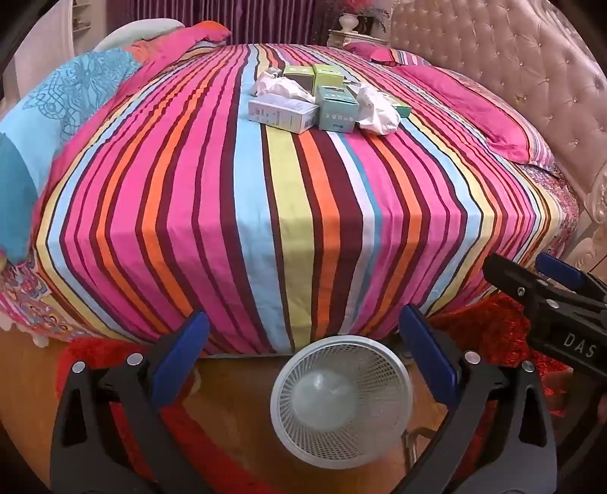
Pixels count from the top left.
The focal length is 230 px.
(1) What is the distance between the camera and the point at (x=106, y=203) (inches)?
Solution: 7.4 in
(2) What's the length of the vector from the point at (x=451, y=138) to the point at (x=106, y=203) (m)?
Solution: 0.561 m
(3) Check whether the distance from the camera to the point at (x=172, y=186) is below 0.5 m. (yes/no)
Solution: Yes
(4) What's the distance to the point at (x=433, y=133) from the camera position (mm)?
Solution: 348 mm
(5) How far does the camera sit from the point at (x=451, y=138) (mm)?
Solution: 355 mm
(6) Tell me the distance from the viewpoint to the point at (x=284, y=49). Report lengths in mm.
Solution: 847 mm
